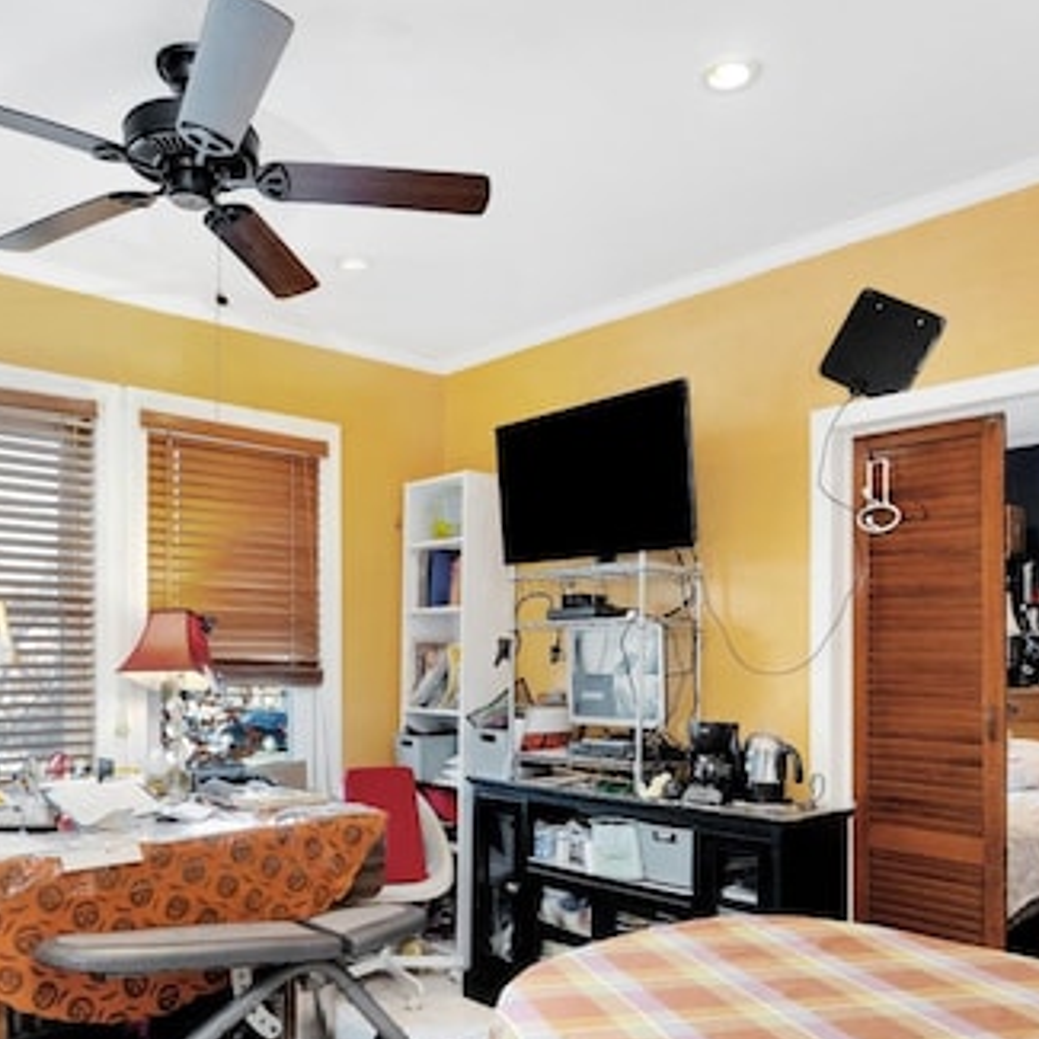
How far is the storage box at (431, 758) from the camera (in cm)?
457.0
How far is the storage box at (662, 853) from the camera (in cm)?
345.8
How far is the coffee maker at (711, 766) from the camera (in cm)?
344.3
